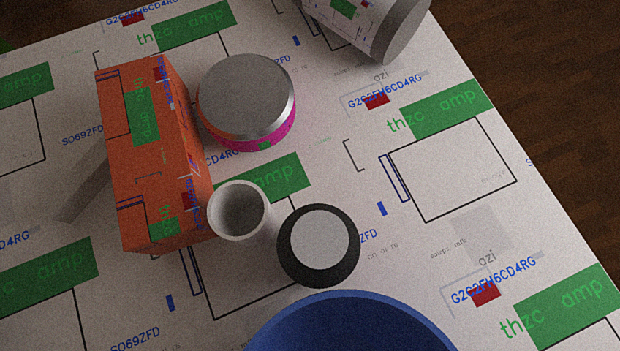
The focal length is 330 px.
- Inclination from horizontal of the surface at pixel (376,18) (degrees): 48 degrees
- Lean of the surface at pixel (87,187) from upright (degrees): 0 degrees
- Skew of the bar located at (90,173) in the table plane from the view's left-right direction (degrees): 55 degrees
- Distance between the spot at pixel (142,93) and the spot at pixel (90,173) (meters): 0.082 meters
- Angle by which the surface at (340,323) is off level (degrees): 45 degrees
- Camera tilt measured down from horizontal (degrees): 73 degrees
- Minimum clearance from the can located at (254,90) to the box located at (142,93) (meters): 0.009 meters
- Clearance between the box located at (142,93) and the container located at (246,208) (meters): 0.006 meters
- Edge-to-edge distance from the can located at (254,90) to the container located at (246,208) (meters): 0.045 meters
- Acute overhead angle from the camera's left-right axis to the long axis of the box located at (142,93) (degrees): 71 degrees
